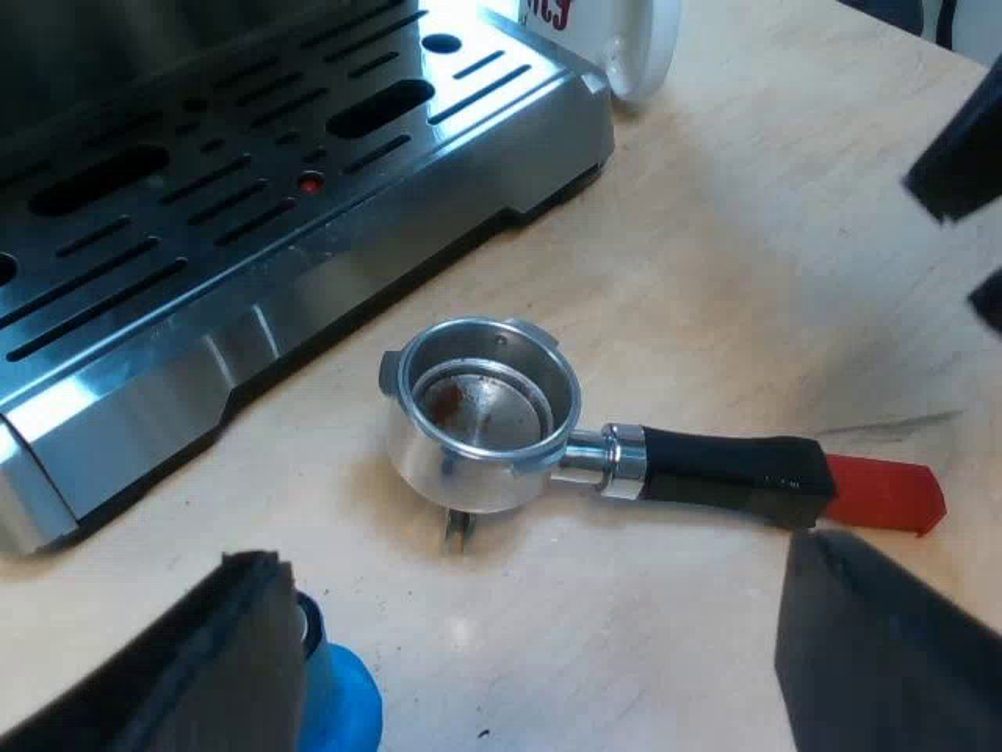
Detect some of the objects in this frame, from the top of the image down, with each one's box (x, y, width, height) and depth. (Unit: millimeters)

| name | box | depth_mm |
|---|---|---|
| silver espresso machine | [0, 0, 614, 555] | 354 |
| metal portafilter | [379, 318, 455, 216] | 317 |
| blue tool | [297, 592, 85, 160] | 269 |

